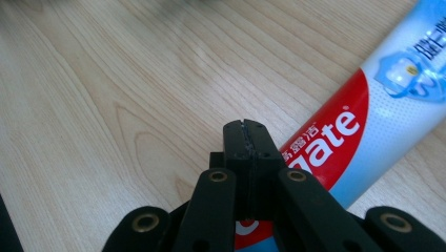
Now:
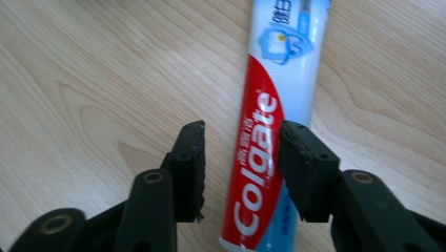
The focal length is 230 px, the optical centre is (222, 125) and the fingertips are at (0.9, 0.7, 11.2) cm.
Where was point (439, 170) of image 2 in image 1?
out of view
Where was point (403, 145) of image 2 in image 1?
out of view
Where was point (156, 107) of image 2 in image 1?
[219, 140]
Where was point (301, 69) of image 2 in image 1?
[411, 114]
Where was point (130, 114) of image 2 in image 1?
[190, 146]
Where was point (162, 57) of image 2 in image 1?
[229, 83]
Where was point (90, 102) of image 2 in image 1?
[147, 128]
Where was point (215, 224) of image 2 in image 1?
out of view
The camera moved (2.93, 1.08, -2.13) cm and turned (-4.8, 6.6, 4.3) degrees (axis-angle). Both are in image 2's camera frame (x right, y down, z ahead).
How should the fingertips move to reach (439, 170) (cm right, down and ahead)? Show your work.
In image 1: out of view, so can't triangulate
Depth by eye ≈ 13.6 cm
Right of the camera ≈ 13.0 cm
Down from the camera ≈ 2.7 cm
Offset = (right, down, depth) - fingertips = (13.0, 2.7, 13.6) - (0.9, 0.7, 11.2) = (12.1, 2.0, 2.4) cm
Between the fingers? no
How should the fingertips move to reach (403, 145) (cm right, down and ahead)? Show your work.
In image 1: out of view, so can't triangulate
Depth by eye ≈ 14.1 cm
Right of the camera = (x - centre x) × depth / focal length = (403 - 222) × 14.1 / 230 = 11.1 cm
Down from the camera = (y - centre y) × depth / focal length = (145 - 125) × 14.1 / 230 = 1.2 cm
Offset = (right, down, depth) - fingertips = (11.1, 1.2, 14.1) - (0.9, 0.7, 11.2) = (10.2, 0.5, 2.9) cm
Between the fingers? no
